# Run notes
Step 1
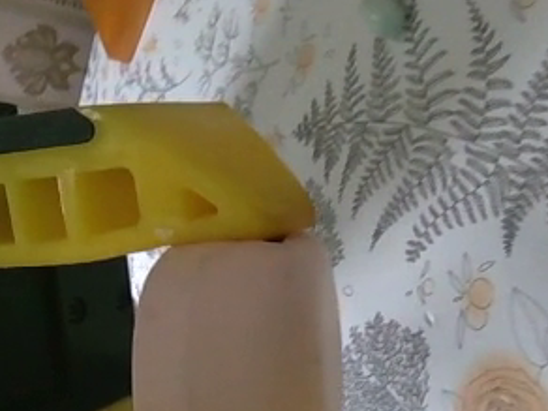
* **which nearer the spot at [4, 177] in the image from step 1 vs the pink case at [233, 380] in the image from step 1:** The pink case at [233, 380] in the image from step 1.
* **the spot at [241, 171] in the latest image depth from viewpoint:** 11.8 cm.
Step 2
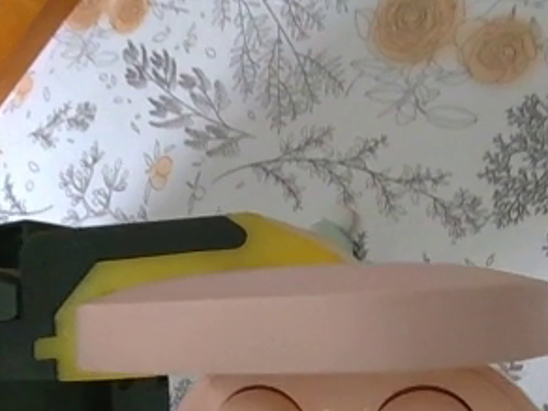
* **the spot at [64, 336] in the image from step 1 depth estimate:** 17.0 cm.
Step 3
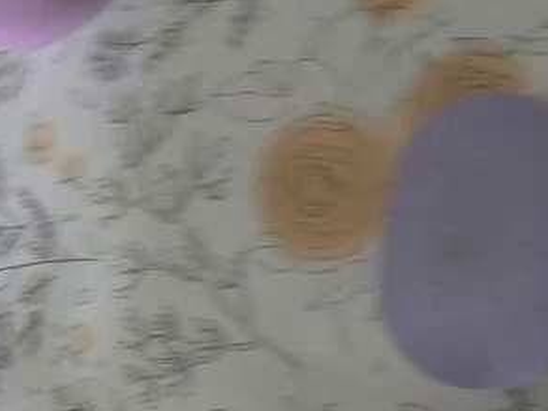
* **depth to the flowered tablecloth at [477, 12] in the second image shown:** 29.7 cm.
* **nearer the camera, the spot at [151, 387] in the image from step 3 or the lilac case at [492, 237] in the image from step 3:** The lilac case at [492, 237] in the image from step 3.
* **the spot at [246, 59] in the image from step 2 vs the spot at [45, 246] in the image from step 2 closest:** The spot at [45, 246] in the image from step 2.
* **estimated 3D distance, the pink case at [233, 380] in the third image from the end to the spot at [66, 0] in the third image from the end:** 65.2 cm.
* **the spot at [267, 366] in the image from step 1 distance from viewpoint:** 10.2 cm.
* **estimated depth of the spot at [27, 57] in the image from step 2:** 45.0 cm.
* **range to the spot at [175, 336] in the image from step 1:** 10.2 cm.
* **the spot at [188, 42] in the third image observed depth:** 21.7 cm.
